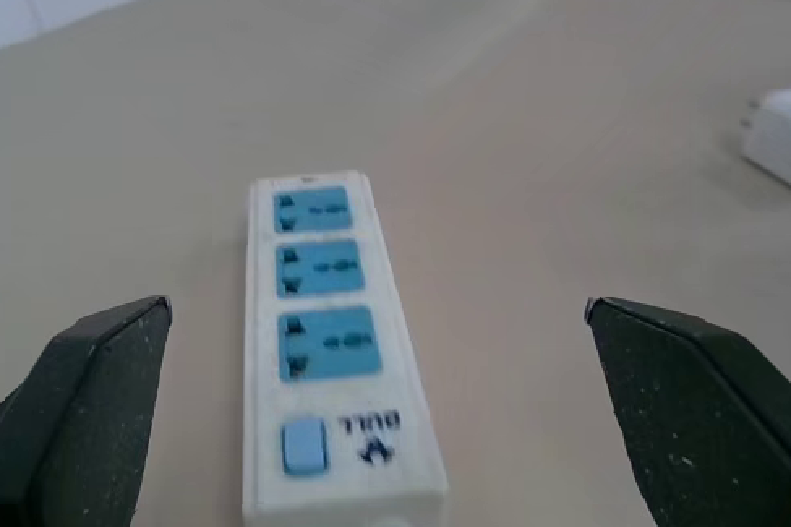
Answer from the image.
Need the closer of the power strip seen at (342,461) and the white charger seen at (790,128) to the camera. The power strip.
